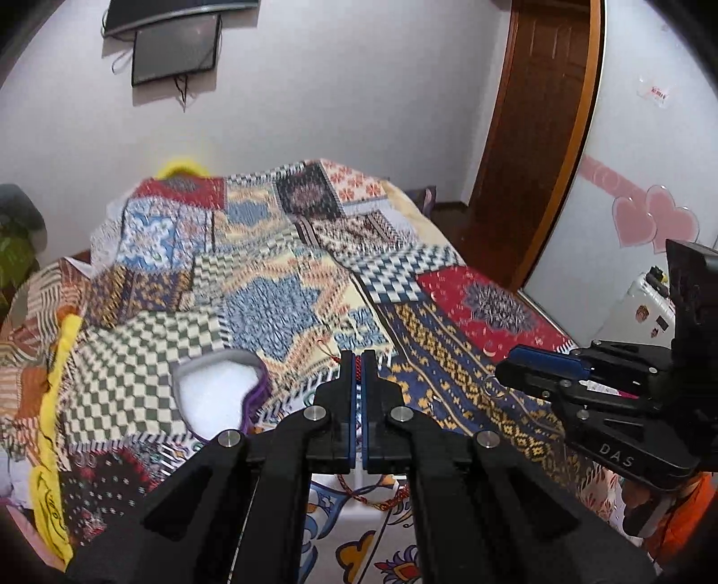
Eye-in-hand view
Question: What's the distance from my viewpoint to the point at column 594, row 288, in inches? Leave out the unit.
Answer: 34.1

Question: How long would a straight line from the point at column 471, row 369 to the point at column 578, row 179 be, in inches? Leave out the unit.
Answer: 44.7

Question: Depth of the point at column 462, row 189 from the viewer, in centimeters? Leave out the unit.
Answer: 210.6

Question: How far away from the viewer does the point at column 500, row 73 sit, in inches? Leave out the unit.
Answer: 54.2

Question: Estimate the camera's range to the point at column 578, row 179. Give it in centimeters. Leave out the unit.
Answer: 81.9

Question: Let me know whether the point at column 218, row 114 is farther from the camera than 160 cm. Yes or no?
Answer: no

